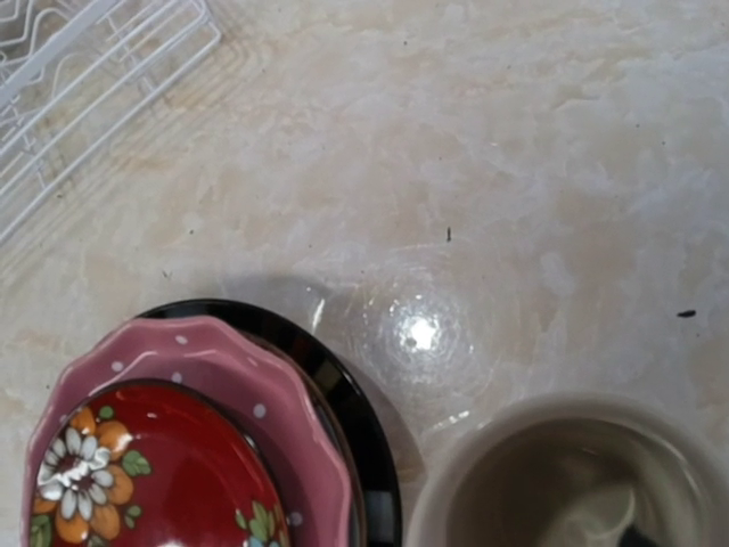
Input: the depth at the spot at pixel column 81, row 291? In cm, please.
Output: 38.4
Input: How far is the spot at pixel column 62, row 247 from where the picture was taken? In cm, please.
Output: 40.2
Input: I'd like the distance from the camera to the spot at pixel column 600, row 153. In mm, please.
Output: 303
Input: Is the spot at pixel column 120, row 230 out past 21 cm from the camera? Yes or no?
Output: yes
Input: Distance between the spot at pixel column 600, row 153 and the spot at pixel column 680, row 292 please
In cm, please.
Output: 8.7
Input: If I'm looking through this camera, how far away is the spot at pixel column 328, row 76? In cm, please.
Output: 37.2
